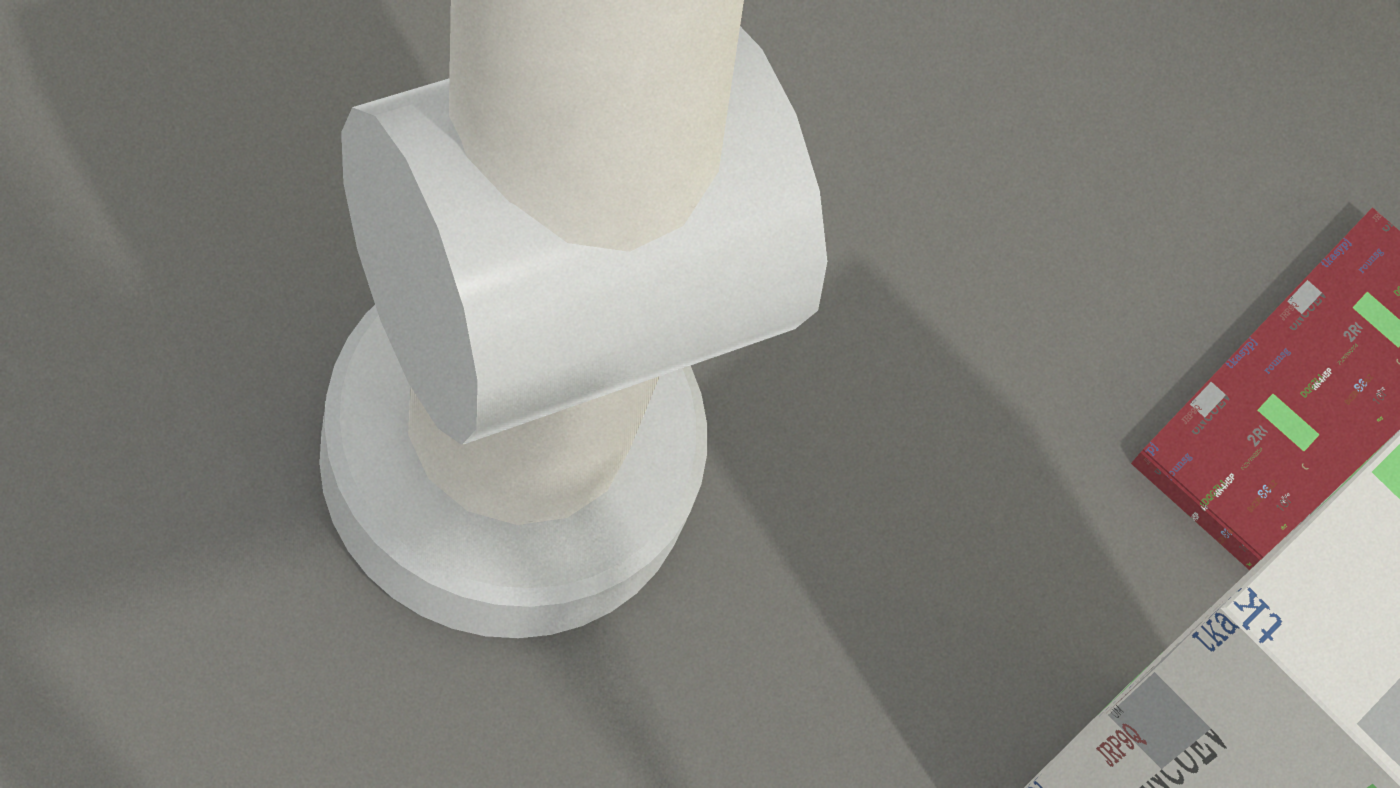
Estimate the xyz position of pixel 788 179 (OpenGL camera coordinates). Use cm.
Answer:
(2.1, 5.0, -61.2)

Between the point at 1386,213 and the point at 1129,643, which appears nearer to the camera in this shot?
the point at 1129,643

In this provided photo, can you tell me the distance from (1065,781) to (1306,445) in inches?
7.25

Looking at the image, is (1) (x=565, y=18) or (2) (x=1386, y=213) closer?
(1) (x=565, y=18)

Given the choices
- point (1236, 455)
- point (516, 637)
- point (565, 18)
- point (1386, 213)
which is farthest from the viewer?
point (1386, 213)

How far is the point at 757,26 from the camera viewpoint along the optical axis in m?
0.858

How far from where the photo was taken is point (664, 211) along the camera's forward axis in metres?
0.593

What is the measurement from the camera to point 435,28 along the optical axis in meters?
0.835

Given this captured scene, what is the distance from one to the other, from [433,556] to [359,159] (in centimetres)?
14.0

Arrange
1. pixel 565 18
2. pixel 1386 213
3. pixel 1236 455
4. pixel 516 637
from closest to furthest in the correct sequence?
pixel 565 18 → pixel 516 637 → pixel 1236 455 → pixel 1386 213

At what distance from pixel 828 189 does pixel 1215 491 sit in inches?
6.13

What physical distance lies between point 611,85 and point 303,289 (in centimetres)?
26.0

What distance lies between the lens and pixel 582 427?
0.675 meters

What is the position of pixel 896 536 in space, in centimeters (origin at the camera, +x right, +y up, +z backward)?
(6.0, -4.3, -79.1)

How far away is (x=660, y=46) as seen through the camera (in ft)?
1.787

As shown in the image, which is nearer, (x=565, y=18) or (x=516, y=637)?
(x=565, y=18)

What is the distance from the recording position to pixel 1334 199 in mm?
872

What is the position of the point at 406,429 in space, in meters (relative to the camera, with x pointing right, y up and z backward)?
(-0.083, -0.010, -0.737)

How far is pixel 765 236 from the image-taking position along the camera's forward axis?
61.3 centimetres

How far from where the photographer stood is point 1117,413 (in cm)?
82.2

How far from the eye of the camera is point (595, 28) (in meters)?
0.537

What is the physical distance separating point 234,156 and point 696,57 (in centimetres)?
28.6

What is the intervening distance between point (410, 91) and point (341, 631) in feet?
0.626
